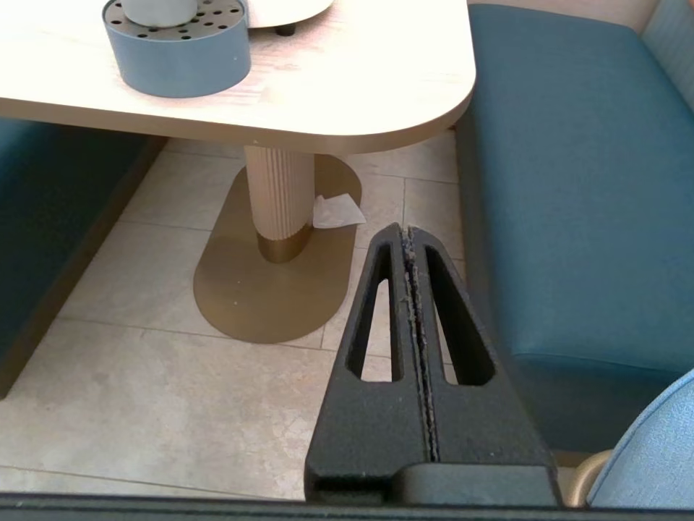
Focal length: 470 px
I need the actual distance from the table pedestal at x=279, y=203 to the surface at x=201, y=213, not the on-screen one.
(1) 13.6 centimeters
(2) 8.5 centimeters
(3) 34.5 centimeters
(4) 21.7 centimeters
(3) 34.5 centimeters
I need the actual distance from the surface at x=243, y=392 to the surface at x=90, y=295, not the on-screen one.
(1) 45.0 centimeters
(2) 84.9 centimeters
(1) 45.0 centimeters
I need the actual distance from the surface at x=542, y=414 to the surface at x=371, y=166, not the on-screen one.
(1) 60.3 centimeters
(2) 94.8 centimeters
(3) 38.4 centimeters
(2) 94.8 centimeters
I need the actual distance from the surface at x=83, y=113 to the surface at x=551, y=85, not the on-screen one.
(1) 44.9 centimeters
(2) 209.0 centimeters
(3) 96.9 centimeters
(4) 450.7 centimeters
(3) 96.9 centimeters
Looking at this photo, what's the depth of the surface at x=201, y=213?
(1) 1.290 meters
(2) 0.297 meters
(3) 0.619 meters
(1) 1.290 meters
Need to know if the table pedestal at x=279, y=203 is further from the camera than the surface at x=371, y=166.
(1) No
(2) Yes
(1) No
